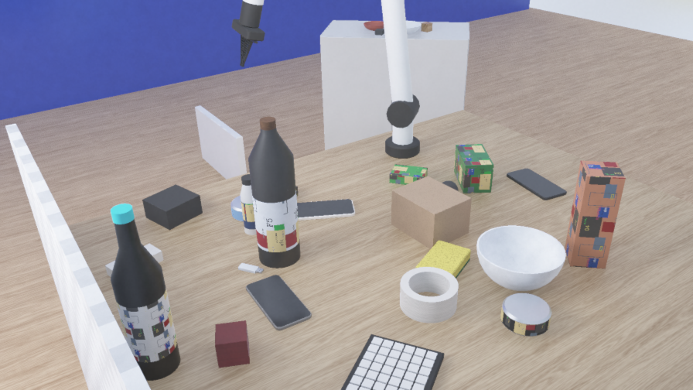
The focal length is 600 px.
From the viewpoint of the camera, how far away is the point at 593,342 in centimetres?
103.7

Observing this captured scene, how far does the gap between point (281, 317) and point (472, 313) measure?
35.2 centimetres

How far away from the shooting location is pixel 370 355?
0.998 metres

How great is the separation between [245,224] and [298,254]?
0.539 feet

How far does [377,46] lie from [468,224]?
1100 mm

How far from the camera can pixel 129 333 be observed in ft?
3.081

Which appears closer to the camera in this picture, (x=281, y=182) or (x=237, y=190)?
(x=281, y=182)

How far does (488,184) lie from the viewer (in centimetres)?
150.0

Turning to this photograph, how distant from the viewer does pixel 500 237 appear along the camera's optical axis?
123.9 cm

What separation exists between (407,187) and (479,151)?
295 mm

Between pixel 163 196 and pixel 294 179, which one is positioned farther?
pixel 163 196

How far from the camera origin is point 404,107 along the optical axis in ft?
5.333

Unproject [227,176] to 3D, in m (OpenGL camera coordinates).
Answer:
(-0.578, 0.089, -2.941)

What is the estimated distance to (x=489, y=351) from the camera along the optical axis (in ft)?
3.356

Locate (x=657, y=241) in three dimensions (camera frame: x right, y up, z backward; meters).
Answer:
(0.671, -0.100, -1.305)

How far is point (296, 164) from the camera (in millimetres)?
1679

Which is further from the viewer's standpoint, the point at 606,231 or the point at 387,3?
the point at 387,3
